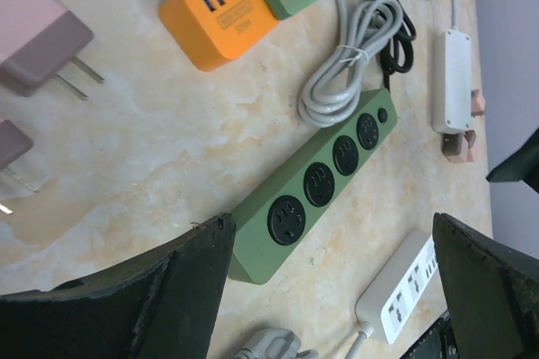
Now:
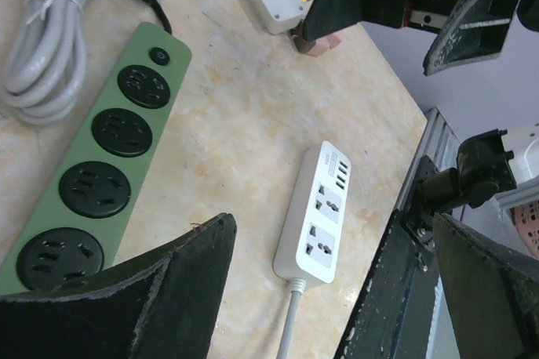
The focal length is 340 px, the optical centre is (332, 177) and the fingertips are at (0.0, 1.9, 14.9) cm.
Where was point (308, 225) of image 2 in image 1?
[398, 289]
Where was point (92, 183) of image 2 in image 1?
[319, 178]
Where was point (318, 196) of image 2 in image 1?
[413, 272]
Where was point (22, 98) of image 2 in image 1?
[319, 106]
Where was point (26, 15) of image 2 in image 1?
[336, 54]
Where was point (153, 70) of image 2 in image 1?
[376, 123]
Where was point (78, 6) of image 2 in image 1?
[366, 64]
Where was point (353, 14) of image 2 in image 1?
[521, 174]
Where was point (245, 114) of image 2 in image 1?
[393, 178]
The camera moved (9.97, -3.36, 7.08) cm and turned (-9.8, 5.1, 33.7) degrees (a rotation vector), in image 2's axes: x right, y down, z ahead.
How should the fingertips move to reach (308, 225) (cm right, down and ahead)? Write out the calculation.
Same point in image 1: (398, 289)
Lens distortion: small
Corrected for the turn = (398, 289) rotated by (9.8, -5.1, -33.7) degrees = (399, 185)
Disparity in x = 399 - 308 = 91 px
Pixels from centre = 399 - 332 = 67 px
Depth = (focal length · move right - pixels from centre · move ahead) / disparity = (340 · 9.97 - 67 · 7.08) / 91 = (3389.8 - 474.36) / 91 = 2915.44 / 91 = 32.0 cm
Right of the camera = (x - centre x) · depth / focal length = (308 - 332) · 32.0 / 340 = -2.3 cm
Down from the camera = (y - centre y) · depth / focal length = (225 - 177) · 32.0 / 340 = 4.5 cm
From the fingertips = (right, down, depth) - fingertips = (-2.3, 4.5, 32.0) - (0.0, 1.9, 14.9) = (-2.3, 2.6, 17.1) cm
If I closed now, would that point be between the fingertips? no
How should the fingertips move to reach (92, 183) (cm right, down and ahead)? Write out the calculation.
Same point in image 1: (319, 178)
Lens distortion: small
Corrected for the turn = (319, 178) rotated by (9.8, -5.1, -33.7) degrees = (276, 138)
Disparity in x = 276 - 92 = 184 px
Pixels from centre = 276 - 332 = -56 px
Depth = (focal length · move right - pixels from centre · move ahead) / disparity = (340 · 9.97 - (-56) · 7.08) / 184 = (3389.8 - (-396.48)) / 184 = 3786.28 / 184 = 20.6 cm
Right of the camera ≈ -14.8 cm
Down from the camera ≈ 0.4 cm
From the fingertips = (right, down, depth) - fingertips = (-14.8, 0.4, 20.6) - (0.0, 1.9, 14.9) = (-14.8, -1.5, 5.7) cm
If I closed now, would that point be between the fingertips? no
